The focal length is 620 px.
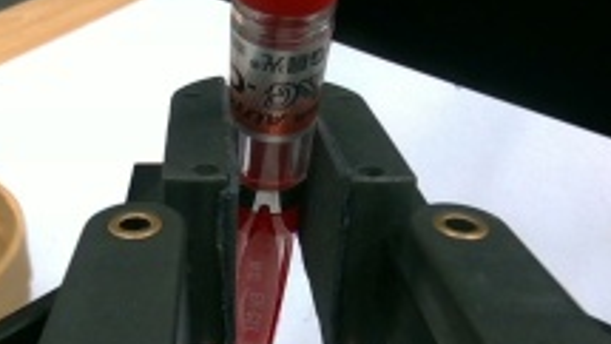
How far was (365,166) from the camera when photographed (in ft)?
0.285

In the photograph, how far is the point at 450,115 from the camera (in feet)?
1.350

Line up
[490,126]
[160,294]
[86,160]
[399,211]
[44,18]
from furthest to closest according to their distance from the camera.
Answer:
1. [44,18]
2. [490,126]
3. [86,160]
4. [399,211]
5. [160,294]

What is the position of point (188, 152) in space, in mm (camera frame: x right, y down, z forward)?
(-17, -3, 86)

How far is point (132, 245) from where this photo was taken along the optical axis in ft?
0.230

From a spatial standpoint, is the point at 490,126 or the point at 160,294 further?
the point at 490,126

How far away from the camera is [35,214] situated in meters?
0.289

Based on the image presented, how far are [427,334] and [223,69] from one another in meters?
0.359

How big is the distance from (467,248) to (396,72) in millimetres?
383

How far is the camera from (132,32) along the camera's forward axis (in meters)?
0.444

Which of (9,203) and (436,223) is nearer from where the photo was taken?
(436,223)

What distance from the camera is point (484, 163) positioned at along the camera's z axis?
14.80 inches

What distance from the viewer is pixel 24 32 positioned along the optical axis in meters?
0.458

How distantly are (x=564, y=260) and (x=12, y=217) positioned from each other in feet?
0.847

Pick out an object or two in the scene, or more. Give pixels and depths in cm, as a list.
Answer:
- red pen (282, 32): 8.3 cm

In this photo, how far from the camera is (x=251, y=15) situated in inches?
3.25

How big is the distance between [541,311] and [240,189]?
0.048 m

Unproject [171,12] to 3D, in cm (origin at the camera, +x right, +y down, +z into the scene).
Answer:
(-10.6, -12.6, 47.6)
